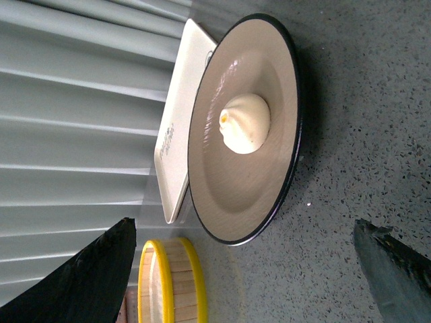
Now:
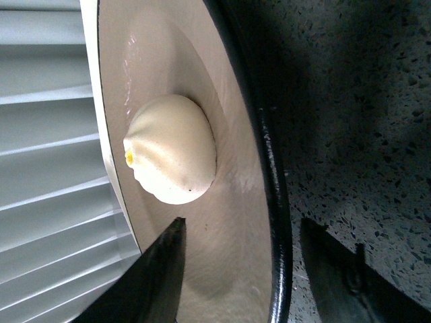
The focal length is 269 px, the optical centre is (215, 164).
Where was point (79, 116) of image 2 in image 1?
[146, 114]
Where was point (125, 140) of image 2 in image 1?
[224, 110]
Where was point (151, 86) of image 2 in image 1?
[235, 92]
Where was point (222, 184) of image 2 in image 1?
[268, 146]
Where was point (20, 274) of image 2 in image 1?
[51, 232]
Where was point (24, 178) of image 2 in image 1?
[88, 150]
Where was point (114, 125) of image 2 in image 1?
[199, 113]
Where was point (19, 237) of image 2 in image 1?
[65, 198]
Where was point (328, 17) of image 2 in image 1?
[338, 71]
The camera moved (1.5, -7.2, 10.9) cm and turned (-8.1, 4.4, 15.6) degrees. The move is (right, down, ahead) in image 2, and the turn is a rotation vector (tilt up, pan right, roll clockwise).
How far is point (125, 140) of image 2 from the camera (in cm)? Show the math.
Match in image 1: (224, 110)
Lens distortion: small
With the camera's turn undone = (224, 110) rotated by (8.1, -4.4, -15.6) degrees = (183, 72)
Parallax in y = 72 - 140 = -68 px
Pixels from centre = 72 - 164 = -92 px
Depth = (focal length * move down - pixels from centre * move ahead) / parallax = (269 * (-7.2) - (-92) * 10.9) / (-68) = (-1936.8 - (-1002.8)) / (-68) = -934 / (-68) = 13.7 cm
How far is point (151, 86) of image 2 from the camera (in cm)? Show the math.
Match in image 1: (235, 92)
Lens distortion: small
With the camera's turn undone = (235, 92) rotated by (8.1, -4.4, -15.6) degrees = (189, 50)
Parallax in x = 189 - 151 = 38 px
Pixels from centre = 189 - 215 = -26 px
Depth = (focal length * move right - pixels from centre * move ahead) / parallax = (269 * 1.5 - (-26) * 10.9) / 38 = (403.5 - (-283.4)) / 38 = 686.9 / 38 = 18.1 cm
